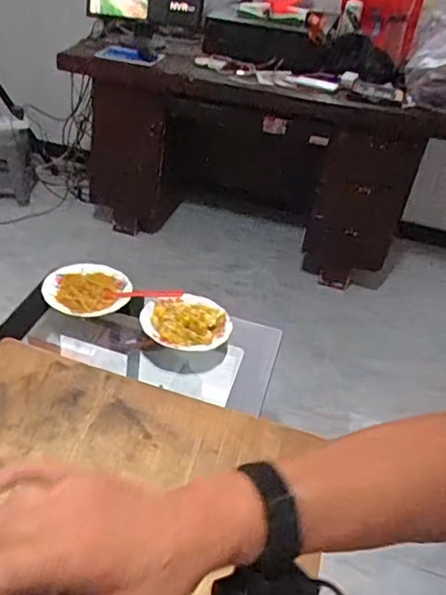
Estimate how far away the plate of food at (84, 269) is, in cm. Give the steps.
Endpoints: (41, 289), (133, 289)
Physical span ≈ 22.1 cm
Span in pixels = 133 − 41 = 92 px
Focal length ≈ 580 px
Distance from the camera = focal length × physical span ÷ span in pixels = 580 × 22.1 ÷ 92 = 139.3 cm
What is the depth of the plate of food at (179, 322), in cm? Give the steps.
Endpoints: (140, 313), (232, 332)
Physical span ≈ 21.0 cm
Span in pixels = √((232 − 140)² + (332 − 313)²) = 94 px
Distance from the camera = focal length × physical span ÷ span in pixels = 580 × 21.0 ÷ 94 = 129.6 cm
